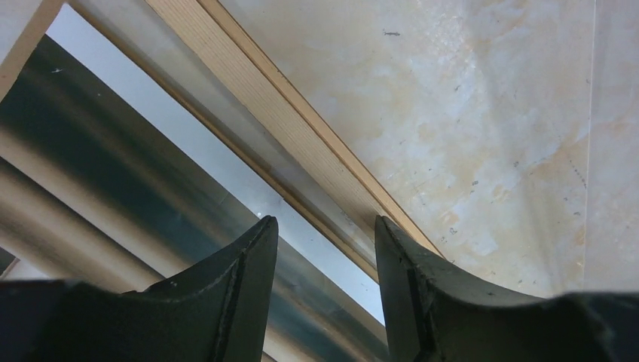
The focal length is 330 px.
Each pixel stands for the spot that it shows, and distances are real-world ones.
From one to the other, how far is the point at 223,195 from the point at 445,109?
0.383ft

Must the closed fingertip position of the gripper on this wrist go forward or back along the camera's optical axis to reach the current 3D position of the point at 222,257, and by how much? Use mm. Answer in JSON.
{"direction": "back", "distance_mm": 54}

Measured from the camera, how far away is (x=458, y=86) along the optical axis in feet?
0.499

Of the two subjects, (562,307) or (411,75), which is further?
(411,75)

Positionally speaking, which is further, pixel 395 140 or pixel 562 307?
pixel 395 140

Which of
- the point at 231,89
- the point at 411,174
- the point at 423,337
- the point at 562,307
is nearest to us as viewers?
the point at 562,307

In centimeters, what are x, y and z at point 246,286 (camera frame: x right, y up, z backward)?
(-2.2, -2.9, -9.0)

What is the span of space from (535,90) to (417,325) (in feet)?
0.437

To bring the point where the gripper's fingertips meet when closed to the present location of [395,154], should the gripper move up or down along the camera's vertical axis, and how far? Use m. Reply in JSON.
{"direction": "up", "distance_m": 0.032}

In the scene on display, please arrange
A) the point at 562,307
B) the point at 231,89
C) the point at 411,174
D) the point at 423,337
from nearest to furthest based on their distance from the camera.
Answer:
the point at 562,307
the point at 423,337
the point at 231,89
the point at 411,174

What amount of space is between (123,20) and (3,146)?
0.086 m

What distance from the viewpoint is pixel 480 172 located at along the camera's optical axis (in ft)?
0.542

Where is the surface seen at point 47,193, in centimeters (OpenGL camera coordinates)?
(-13.9, -0.6, -16.2)

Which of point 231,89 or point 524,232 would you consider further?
point 524,232

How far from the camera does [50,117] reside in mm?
151

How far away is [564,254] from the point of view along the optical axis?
0.181 metres

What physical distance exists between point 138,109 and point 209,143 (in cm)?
3.5

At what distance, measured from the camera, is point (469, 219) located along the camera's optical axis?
17.3cm

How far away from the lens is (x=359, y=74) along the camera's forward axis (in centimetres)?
15.0

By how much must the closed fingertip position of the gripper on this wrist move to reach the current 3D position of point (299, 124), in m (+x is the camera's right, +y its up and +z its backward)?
(-0.012, 0.046, -0.001)

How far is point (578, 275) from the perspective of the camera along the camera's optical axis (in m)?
0.185

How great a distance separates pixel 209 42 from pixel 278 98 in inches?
1.47

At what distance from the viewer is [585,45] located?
14.7 centimetres

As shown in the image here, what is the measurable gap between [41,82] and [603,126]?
0.267 metres

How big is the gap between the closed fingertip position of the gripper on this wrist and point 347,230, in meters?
0.026

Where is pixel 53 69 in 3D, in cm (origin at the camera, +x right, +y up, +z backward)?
(-12.1, 5.0, -14.4)

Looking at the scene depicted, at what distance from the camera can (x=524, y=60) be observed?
0.489 ft
